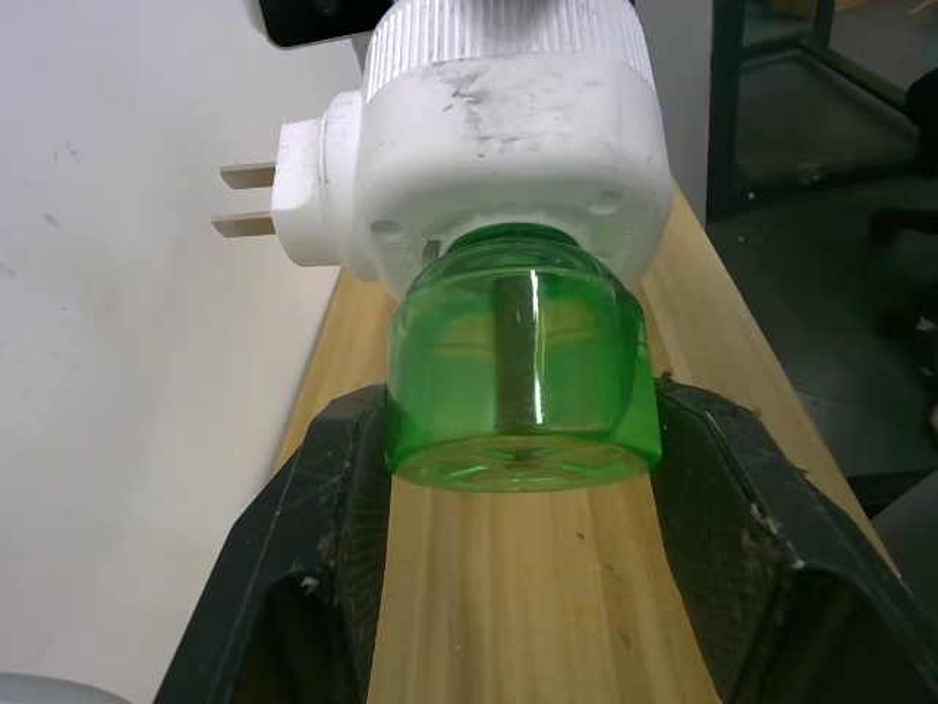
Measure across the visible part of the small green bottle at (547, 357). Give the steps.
Physical size ≈ 3.8 cm
Edges: (390, 357), (648, 357)
Size in pixels = 648 − 390 = 258 px
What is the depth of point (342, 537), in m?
0.062
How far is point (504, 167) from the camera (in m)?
0.078
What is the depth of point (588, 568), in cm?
25.4
